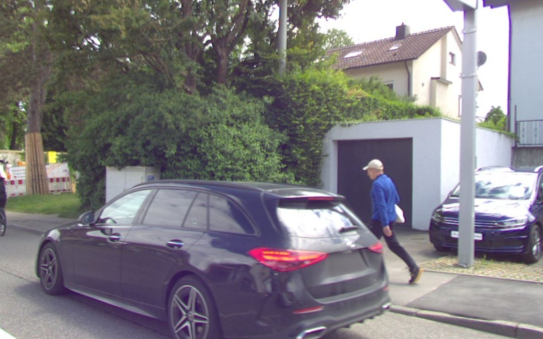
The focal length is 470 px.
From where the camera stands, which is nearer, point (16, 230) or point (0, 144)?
point (16, 230)

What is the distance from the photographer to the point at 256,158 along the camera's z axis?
12.4 meters

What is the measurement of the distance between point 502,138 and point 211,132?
401 inches

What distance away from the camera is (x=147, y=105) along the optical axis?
11526mm

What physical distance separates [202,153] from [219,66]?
3.58 meters

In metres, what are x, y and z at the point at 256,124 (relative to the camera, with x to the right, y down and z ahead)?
(-0.40, -1.18, 12.49)

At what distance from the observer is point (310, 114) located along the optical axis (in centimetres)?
1392

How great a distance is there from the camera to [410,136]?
1300 cm

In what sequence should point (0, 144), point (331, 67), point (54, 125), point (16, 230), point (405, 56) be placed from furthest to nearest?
point (54, 125) > point (0, 144) > point (405, 56) > point (331, 67) > point (16, 230)

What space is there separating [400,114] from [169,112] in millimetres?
7261

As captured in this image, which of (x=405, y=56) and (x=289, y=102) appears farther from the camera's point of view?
(x=405, y=56)

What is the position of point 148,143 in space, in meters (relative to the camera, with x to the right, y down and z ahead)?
(-3.11, -0.64, 11.69)

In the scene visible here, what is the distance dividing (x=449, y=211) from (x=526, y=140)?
12.7 metres

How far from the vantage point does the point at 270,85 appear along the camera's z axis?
48.7ft

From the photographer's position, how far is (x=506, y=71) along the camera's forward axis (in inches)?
749

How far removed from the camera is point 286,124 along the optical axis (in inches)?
535

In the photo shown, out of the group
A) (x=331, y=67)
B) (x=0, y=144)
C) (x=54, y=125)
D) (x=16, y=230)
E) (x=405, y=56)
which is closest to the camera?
(x=16, y=230)

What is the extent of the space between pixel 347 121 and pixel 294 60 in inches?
93.0

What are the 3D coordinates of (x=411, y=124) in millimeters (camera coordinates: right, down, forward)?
(3690, -1151, 12592)

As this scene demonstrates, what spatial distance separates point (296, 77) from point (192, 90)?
3053 mm

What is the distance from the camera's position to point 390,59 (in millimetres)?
26882

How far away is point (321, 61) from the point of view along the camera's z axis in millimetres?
15641
